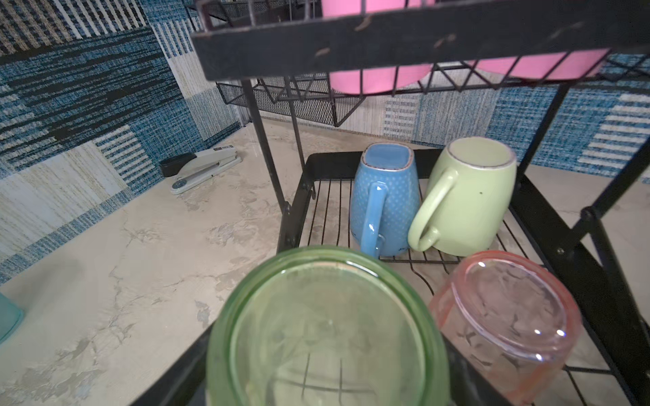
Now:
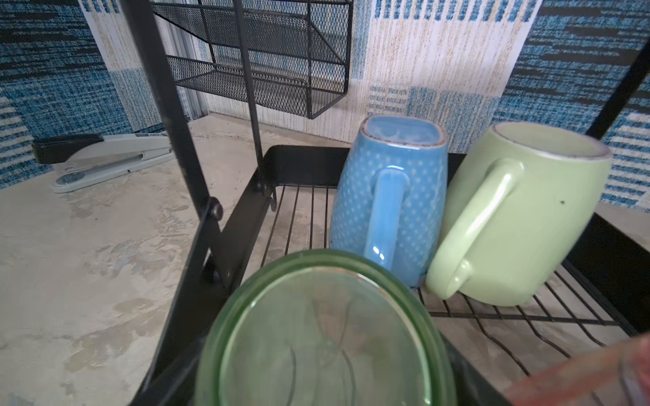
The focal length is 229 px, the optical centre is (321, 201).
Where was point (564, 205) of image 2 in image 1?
[482, 194]
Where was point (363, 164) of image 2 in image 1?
[363, 179]
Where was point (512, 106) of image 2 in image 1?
[512, 95]
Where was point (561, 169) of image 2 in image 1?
[477, 175]
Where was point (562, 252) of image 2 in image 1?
[494, 221]
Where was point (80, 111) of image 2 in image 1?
[170, 132]
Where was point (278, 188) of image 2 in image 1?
[316, 182]
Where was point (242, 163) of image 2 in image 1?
[287, 162]
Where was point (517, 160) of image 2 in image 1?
[454, 169]
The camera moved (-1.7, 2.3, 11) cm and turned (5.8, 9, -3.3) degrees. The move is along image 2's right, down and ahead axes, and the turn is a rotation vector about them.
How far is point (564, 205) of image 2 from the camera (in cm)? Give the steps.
Same point in image 1: (482, 194)
Lens distortion: small
Without the rotation = (482, 194) rotated by (-5.8, -9, 3.3) degrees = (433, 224)
Shift in x = 433 - 564 = -131 px
Pixels from centre = 433 - 321 = 112 px
Depth = (focal length * move right - pixels from centre * move ahead) / shift = (229 * (-1.7) - 112 * 11) / (-131) = (-389.3 - 1232) / (-131) = -1621.3 / (-131) = 12.4 cm
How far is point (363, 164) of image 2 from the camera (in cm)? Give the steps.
Same point in image 1: (363, 179)
Lens distortion: small
Without the rotation = (363, 179) rotated by (-5.8, -9, 3.3) degrees = (327, 204)
Shift in y = 204 - 164 = 40 px
Pixels from centre = 204 - 201 = 3 px
Depth = (focal length * move down - pixels from centre * move ahead) / shift = (229 * 2.3 - 3 * 11) / 40 = (526.7 - 33) / 40 = 493.7 / 40 = 12.3 cm
